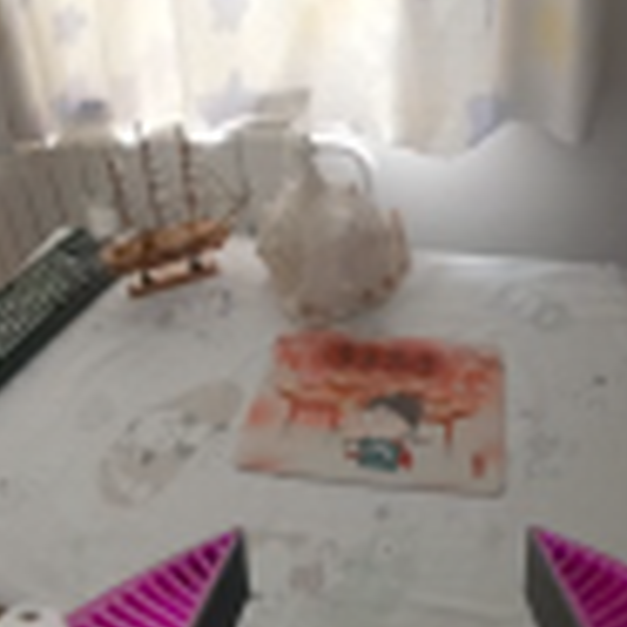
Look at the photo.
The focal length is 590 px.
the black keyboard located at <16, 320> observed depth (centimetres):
70
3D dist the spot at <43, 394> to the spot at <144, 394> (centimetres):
13
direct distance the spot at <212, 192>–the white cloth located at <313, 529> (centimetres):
46
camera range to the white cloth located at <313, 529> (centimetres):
50
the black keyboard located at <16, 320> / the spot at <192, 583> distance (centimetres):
68
